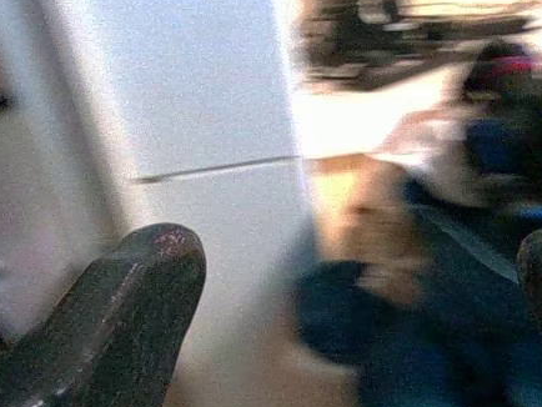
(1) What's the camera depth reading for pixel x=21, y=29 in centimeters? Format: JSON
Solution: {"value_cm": 31.1}
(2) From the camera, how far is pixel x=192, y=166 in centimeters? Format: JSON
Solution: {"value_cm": 36.1}
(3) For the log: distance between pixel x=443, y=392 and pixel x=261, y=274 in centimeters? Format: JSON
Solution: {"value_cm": 18.5}
